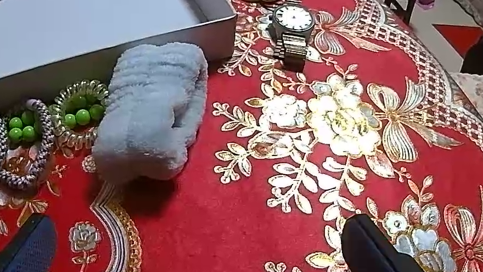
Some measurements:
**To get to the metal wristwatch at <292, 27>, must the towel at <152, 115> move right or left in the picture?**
Right.

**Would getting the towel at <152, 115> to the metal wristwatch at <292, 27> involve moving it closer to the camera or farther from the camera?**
Farther.

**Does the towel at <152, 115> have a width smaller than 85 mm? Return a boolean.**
True

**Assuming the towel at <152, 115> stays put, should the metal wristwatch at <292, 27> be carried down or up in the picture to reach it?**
Down.

